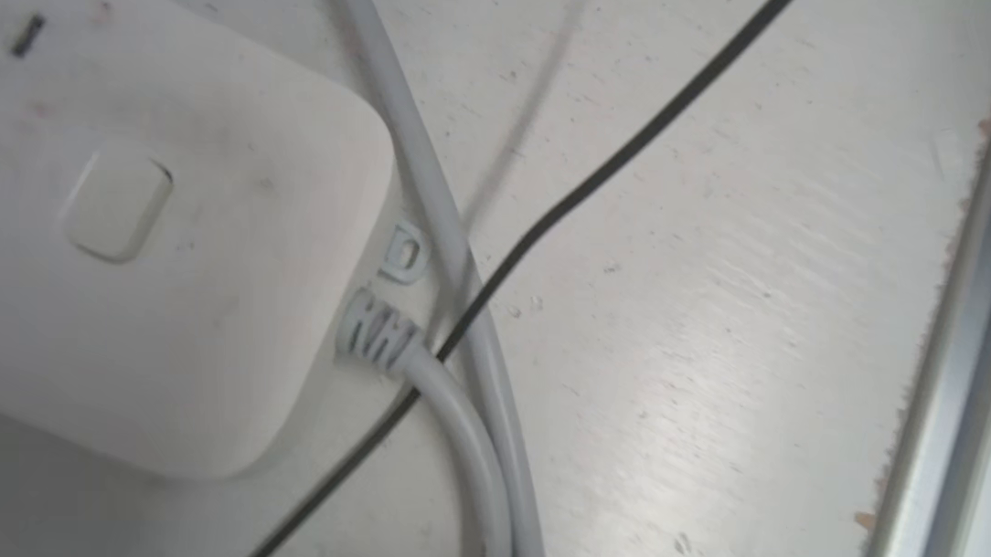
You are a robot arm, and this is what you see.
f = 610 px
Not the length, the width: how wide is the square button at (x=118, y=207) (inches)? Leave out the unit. 0.5
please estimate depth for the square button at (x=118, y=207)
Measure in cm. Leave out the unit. 10.5
